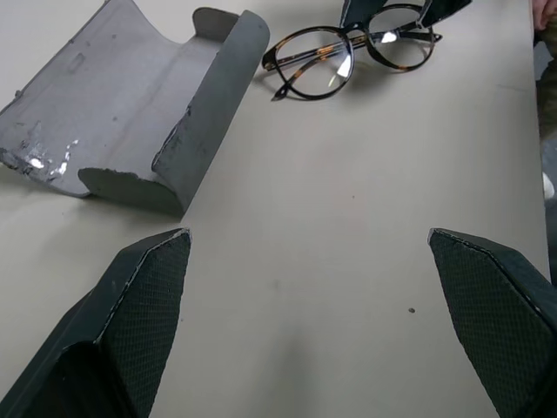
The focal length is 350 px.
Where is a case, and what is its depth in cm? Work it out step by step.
Position in the image: (131, 104)
Endpoints: (54, 55), (223, 135)
Apparent span = √((223 − 54)² + (135 − 55)²) = 187 px
Real span ≈ 11.6 cm
Depth = focal length × real span ÷ apparent span = 350 × 11.6 ÷ 187 = 21.7 cm
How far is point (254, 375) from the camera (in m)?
0.138
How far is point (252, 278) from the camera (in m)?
0.163
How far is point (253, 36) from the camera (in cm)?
23.3
